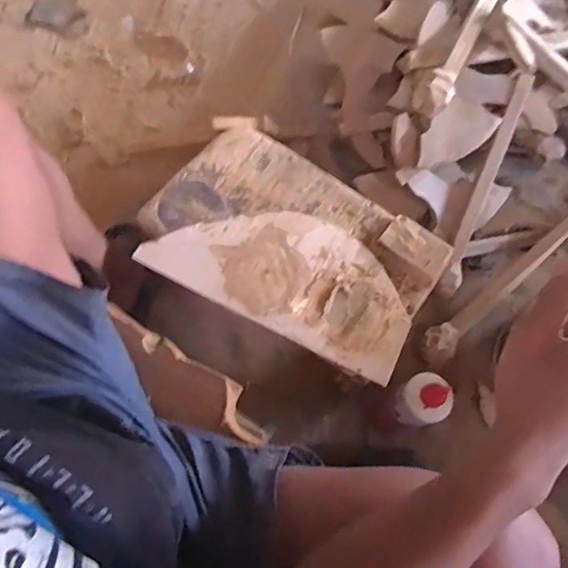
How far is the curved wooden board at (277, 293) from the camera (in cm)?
73.4
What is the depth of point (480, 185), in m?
0.882
